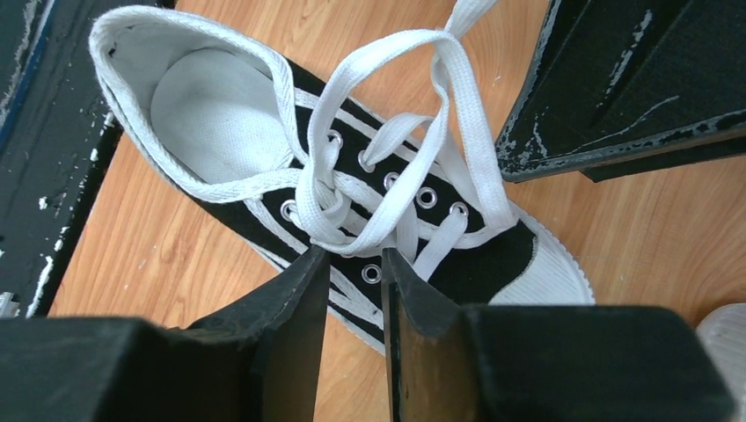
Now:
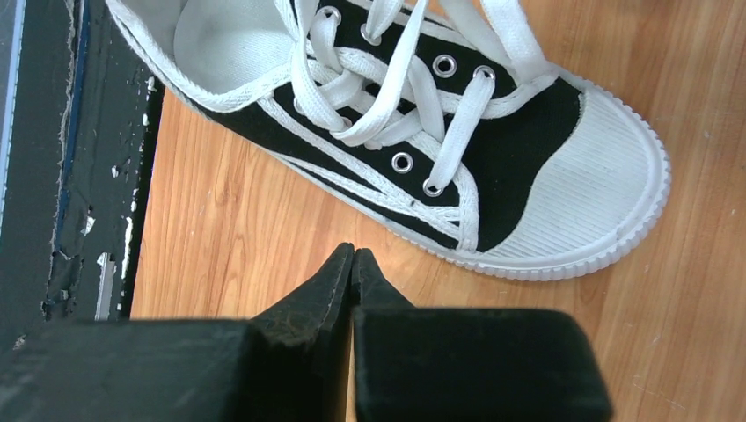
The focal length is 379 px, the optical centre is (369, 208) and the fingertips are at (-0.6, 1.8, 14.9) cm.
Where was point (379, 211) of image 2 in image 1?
[340, 311]
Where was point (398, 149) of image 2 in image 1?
[371, 261]
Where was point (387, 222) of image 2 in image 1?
[345, 321]
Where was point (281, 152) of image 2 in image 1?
[254, 242]
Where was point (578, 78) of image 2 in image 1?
[532, 220]
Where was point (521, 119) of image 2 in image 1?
[483, 250]
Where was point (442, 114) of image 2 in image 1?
[418, 240]
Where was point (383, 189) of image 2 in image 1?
[348, 294]
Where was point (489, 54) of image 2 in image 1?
[464, 196]
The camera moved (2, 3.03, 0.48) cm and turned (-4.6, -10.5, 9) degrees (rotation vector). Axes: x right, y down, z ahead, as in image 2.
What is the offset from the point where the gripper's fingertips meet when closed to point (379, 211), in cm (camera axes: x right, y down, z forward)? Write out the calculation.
In image 1: (340, 311)
Lens distortion: small
With the camera's turn undone = (340, 311) rotated by (4.6, 10.5, -9) degrees = (423, 277)
Parallax in y = 277 − 211 = 66 px
Pixels from centre = 277 − 208 = 69 px
Depth = (focal length × move down − pixels from centre × move ahead) / parallax = (379 × 3.03 − 69 × 0.48) / 66 = (1148.37 − 33.12) / 66 = 1115.25 / 66 = 16.9 cm
Right of the camera = (x − centre x) × depth / focal length = (379 − 369) × 16.9 / 379 = 0.4 cm
Down from the camera = (y − centre y) × depth / focal length = (211 − 208) × 16.9 / 379 = 0.1 cm
From the fingertips = (right, down, depth) − fingertips = (0.4, 0.1, 16.9) − (-0.6, 1.8, 14.9) = (1.0, -1.7, 2.0) cm
Between the fingers? no
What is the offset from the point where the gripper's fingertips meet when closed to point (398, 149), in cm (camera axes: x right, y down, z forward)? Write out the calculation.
In image 1: (371, 261)
Lens distortion: small
With the camera's turn undone = (371, 261) rotated by (4.6, 10.5, -9) degrees = (447, 225)
Parallax in y = 225 − 149 = 76 px
Pixels from centre = 225 − 208 = 17 px
Depth = (focal length × move down − pixels from centre × move ahead) / parallax = (379 × 3.03 − 17 × 0.48) / 76 = (1148.37 − 8.16) / 76 = 1140.21 / 76 = 15.0 cm
Right of the camera = (x − centre x) × depth / focal length = (398 − 369) × 15.0 / 379 = 1.1 cm
Down from the camera = (y − centre y) × depth / focal length = (149 − 208) × 15.0 / 379 = -2.3 cm
From the fingertips = (right, down, depth) − fingertips = (1.1, -2.3, 15.0) − (-0.6, 1.8, 14.9) = (1.7, -4.1, 0.1) cm
Between the fingers? no
